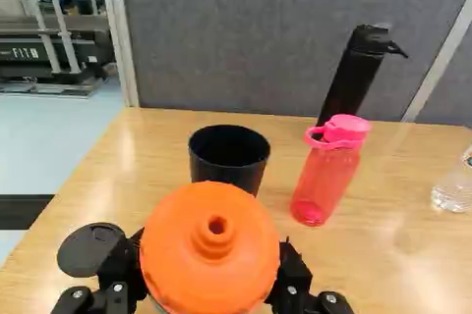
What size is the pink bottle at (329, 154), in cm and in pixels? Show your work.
Physical size ≈ 17.5 cm
Opposite edges: (306, 224), (343, 113)
Size in pixels = sqrt((343 - 306)^2 + (224 - 113)^2) = 117 px
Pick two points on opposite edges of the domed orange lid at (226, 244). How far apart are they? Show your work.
Physical size ≈ 6.8 cm
Opposite edges: (146, 284), (271, 222)
Size in pixels = sqrt((271 - 146)^2 + (284 - 222)^2) = 140 px
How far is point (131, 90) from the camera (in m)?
0.694
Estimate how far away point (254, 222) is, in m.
0.116
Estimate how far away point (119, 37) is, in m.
0.606
